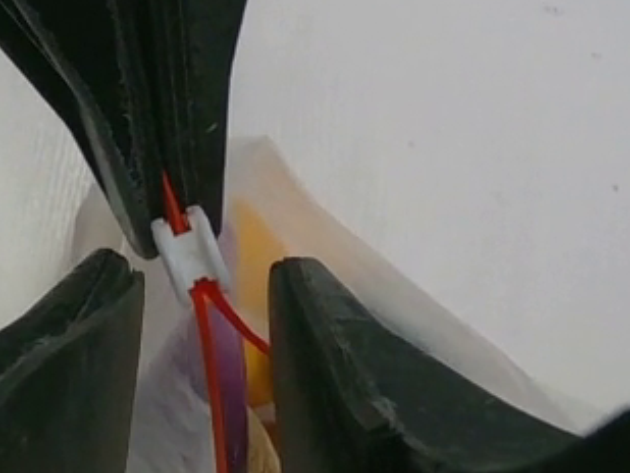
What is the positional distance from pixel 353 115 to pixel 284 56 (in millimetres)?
46

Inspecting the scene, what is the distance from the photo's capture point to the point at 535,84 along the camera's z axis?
0.492m

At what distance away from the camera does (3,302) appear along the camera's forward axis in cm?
36.5

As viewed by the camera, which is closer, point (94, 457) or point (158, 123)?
point (94, 457)

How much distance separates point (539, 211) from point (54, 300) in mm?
395

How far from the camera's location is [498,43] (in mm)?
486

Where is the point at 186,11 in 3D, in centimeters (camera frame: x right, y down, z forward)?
(-1.9, -3.3, 12.4)

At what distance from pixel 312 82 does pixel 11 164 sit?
15.4 centimetres

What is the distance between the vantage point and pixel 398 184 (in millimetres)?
448

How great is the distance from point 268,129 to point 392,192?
0.071 meters

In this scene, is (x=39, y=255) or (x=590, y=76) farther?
(x=590, y=76)

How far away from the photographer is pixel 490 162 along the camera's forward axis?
1.547ft

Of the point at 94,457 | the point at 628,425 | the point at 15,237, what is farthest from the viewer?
the point at 15,237

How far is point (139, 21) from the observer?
124mm

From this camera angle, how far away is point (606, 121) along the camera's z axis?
1.662 ft

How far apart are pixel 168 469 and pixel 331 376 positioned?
0.296 metres

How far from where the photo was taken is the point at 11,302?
0.367m

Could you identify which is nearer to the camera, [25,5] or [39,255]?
[25,5]

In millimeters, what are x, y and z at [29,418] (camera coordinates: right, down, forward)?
(-25, 16, 77)

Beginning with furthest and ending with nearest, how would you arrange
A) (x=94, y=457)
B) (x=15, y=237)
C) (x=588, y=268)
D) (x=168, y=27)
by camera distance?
(x=588, y=268) → (x=15, y=237) → (x=168, y=27) → (x=94, y=457)

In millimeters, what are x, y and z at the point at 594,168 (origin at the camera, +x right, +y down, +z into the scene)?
(151, -38, 498)

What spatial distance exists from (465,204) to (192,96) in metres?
0.341

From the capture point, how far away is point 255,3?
1.421 ft
